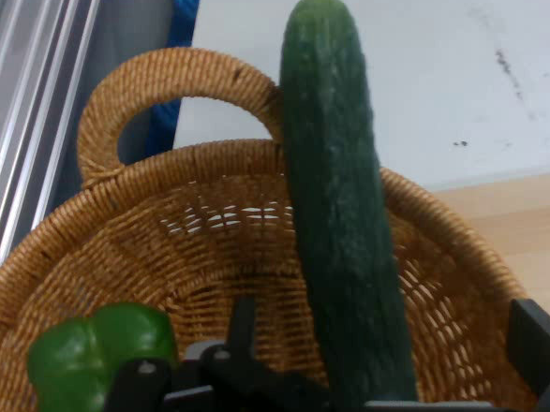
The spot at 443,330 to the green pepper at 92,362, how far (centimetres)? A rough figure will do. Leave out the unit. 16
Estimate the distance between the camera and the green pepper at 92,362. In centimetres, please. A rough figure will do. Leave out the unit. 23
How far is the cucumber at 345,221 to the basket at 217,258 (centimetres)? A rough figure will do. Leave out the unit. 12
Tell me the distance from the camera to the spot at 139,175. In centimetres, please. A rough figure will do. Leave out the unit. 27
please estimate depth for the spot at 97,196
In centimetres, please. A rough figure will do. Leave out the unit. 27
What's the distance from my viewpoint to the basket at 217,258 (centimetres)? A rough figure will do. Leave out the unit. 32
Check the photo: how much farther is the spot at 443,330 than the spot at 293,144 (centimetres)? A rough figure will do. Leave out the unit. 4
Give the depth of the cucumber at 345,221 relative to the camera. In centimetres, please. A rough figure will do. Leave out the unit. 22
